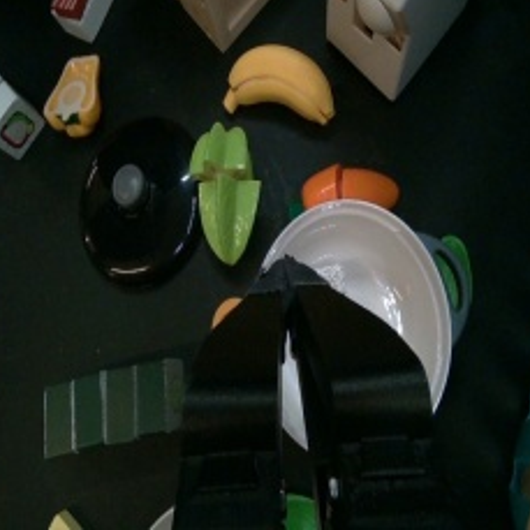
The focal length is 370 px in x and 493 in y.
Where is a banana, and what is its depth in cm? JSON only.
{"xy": [278, 82], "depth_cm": 29.6}
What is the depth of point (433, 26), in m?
0.278
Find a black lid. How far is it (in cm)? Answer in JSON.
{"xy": [135, 197], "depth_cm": 28.1}
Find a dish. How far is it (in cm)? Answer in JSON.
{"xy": [376, 285], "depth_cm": 24.8}
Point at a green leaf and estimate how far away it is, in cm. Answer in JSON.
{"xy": [225, 188], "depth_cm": 26.0}
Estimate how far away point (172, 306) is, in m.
0.290
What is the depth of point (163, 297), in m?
0.293
